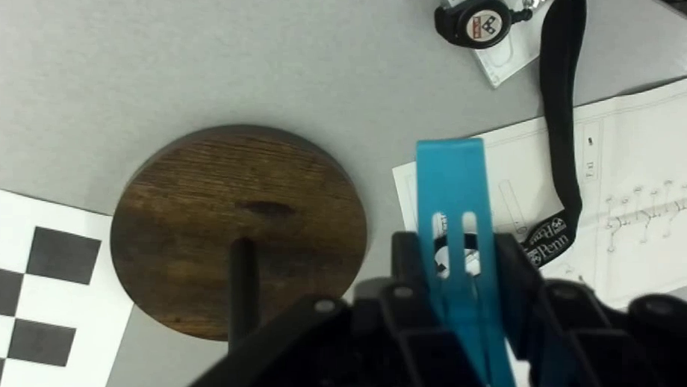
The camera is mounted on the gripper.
<question>If I'm looking through this camera, how far away is the spot at (75, 101)?</question>
<answer>0.309 meters</answer>
<question>What's the range from the camera to the spot at (457, 19)?</question>
<answer>0.304 meters</answer>
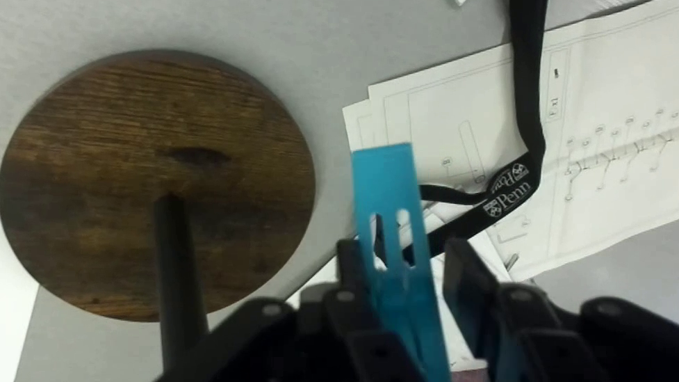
<question>If I'm looking through this camera, how far away is the spot at (671, 124)?</question>
<answer>0.391 meters</answer>
<question>What's the range from the camera to the spot at (275, 235)?</question>
<answer>0.304 meters</answer>
